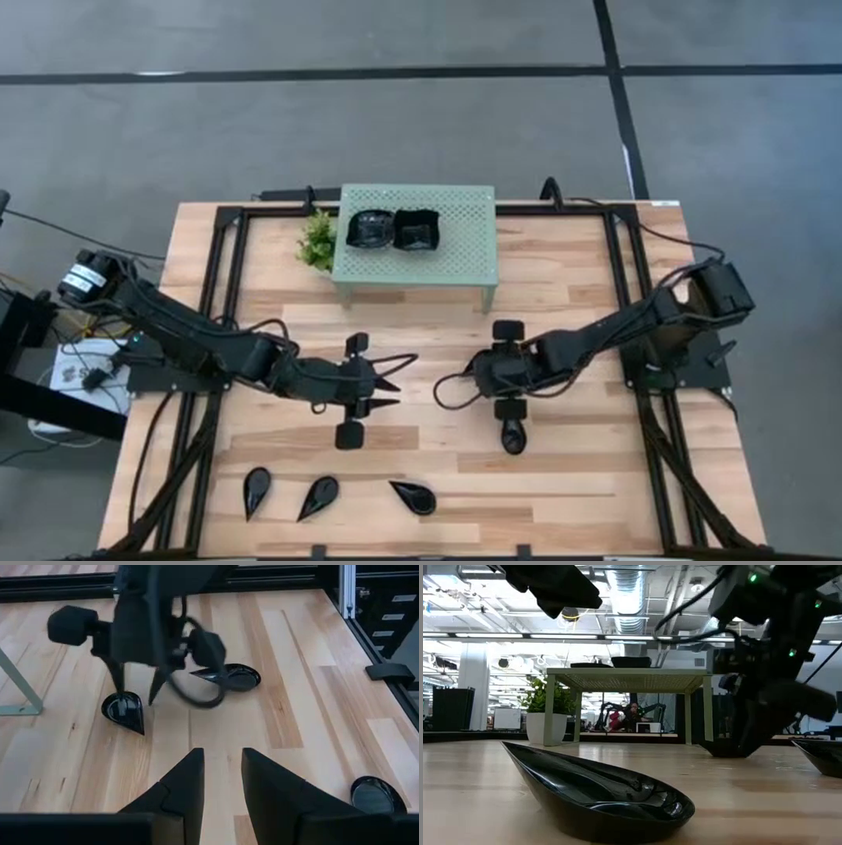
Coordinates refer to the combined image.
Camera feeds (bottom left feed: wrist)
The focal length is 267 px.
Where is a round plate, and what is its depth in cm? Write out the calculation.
Position in the image: (375, 795)
Endpoints: (350, 794), (399, 795)
Apparent size = √((399 − 350)² + (795 − 794)²) = 49 px
Real size ≈ 4.5 cm
Distance from the camera = focal length × real size ÷ apparent size = 267 × 4.5 ÷ 49 = 24.5 cm
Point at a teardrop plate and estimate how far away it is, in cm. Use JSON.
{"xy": [236, 676], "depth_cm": 36.7}
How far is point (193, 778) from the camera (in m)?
0.078
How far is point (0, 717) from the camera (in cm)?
34.7
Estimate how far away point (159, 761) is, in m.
0.301
